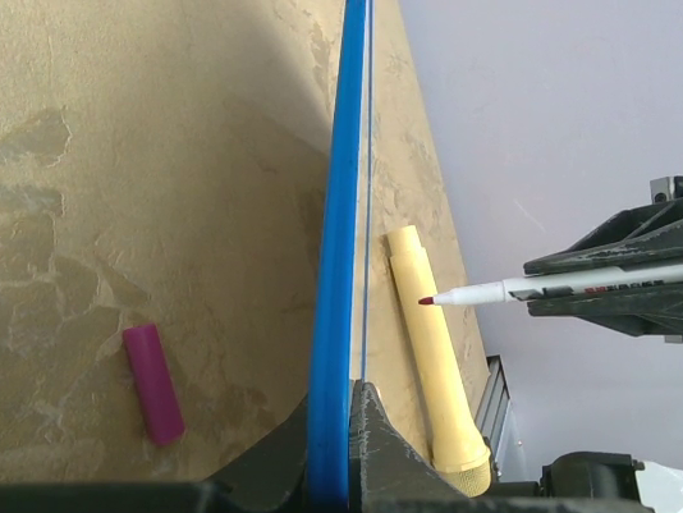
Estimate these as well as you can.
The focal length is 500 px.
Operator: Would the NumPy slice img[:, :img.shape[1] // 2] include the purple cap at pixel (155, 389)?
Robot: Yes.
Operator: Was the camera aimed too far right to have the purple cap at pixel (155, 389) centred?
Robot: Yes.
